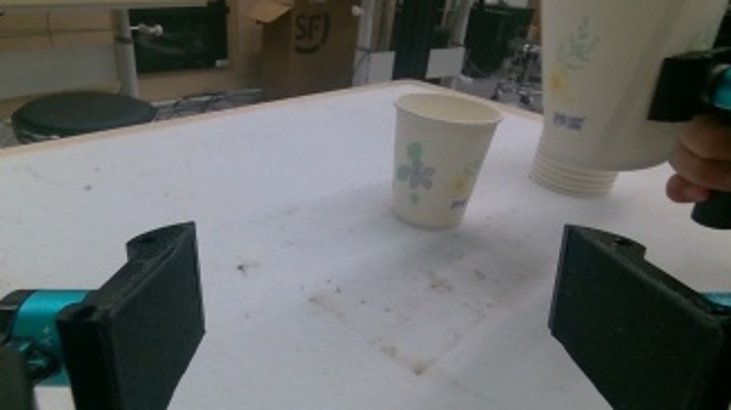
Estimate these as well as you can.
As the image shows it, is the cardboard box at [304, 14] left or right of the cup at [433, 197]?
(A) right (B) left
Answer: B
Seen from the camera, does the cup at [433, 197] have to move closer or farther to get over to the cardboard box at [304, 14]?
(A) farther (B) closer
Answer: A
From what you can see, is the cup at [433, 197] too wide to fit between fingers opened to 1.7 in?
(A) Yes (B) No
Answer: A
